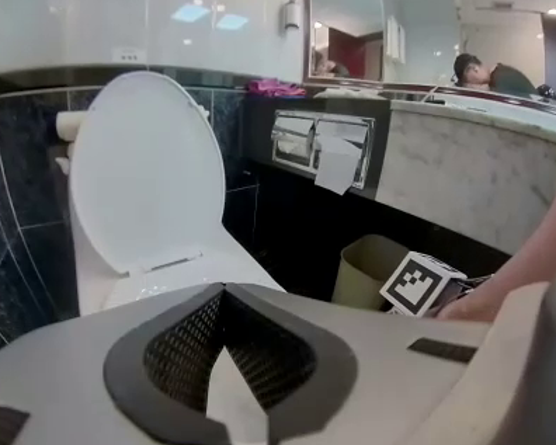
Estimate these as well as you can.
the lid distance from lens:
39 cm
